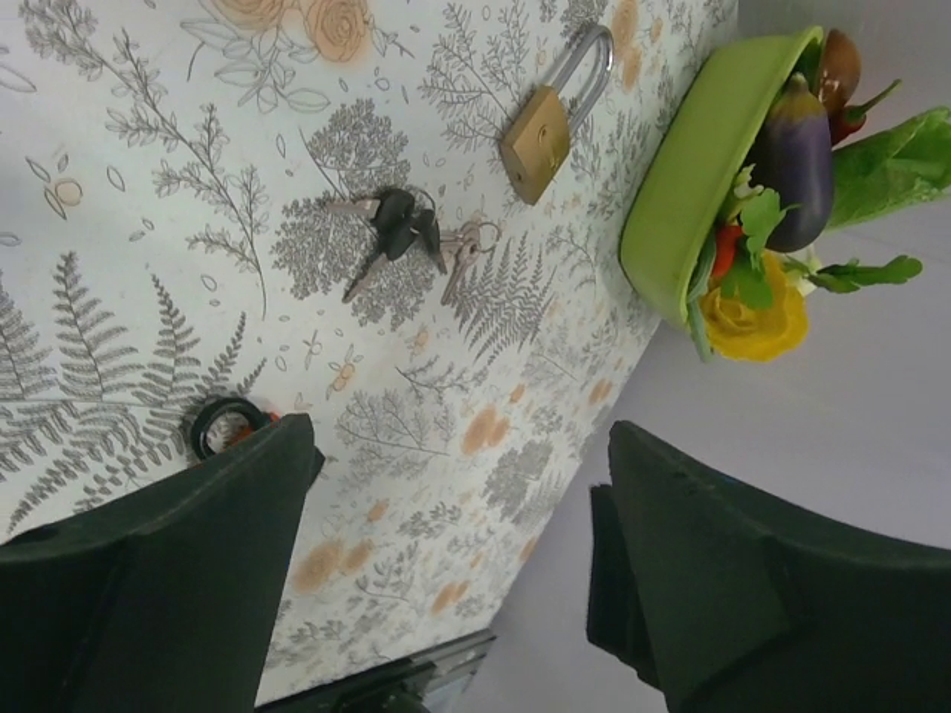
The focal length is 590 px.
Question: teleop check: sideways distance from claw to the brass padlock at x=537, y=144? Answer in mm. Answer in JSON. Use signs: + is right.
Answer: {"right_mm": 43}

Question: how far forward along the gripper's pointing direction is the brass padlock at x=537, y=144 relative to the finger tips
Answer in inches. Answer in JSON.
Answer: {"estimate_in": 9.2}

